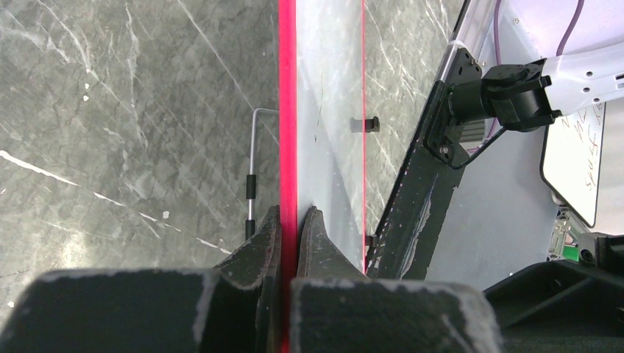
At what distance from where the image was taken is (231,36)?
33.7 centimetres

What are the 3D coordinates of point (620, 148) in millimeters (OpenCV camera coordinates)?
(960, -92, 976)

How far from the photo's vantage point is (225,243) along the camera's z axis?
1.097ft

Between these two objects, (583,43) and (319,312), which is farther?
(583,43)

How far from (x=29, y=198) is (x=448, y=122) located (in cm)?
52.9

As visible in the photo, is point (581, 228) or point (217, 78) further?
point (581, 228)

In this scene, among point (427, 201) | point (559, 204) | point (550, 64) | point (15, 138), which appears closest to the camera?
point (15, 138)

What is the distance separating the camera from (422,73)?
499mm

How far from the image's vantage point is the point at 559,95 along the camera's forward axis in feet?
1.262

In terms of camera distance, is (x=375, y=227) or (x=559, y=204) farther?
(x=559, y=204)

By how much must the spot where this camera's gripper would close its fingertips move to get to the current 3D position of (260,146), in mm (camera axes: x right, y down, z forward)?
(-51, -53, 205)

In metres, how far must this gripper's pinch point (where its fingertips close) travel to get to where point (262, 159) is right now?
0.216

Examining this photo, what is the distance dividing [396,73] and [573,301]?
39.1cm

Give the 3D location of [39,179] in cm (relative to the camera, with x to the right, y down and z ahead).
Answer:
(-22.0, 0.0, 25.4)

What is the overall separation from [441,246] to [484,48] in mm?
378

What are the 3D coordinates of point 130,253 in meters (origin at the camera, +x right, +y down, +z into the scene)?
(-0.165, 0.068, 0.288)

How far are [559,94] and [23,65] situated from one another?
0.548 m

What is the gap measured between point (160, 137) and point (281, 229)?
23.9cm

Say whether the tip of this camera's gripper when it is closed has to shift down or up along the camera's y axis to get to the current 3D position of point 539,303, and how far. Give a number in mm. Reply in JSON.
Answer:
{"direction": "down", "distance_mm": 43}

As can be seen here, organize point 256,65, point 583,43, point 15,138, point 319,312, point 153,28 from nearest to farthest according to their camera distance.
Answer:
point 319,312 < point 15,138 < point 153,28 < point 256,65 < point 583,43

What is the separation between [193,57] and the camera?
316mm

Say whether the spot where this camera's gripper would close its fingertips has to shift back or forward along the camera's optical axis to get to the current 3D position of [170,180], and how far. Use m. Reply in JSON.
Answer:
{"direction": "forward", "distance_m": 0.156}

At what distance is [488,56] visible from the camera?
595mm

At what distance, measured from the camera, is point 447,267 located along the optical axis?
526mm

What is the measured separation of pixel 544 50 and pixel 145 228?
843mm

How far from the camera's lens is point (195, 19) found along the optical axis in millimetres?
317

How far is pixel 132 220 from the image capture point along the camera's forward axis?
11.37 inches
